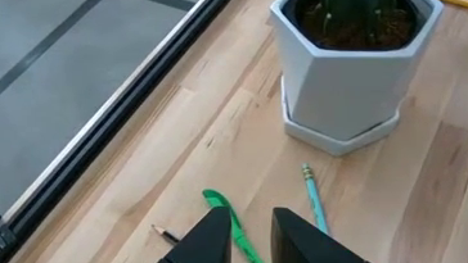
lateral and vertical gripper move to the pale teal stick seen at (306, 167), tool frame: Right: 80mm, then down: 103mm
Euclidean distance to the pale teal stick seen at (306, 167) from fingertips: 333mm
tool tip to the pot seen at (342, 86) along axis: 263mm
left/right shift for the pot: Right: 96mm
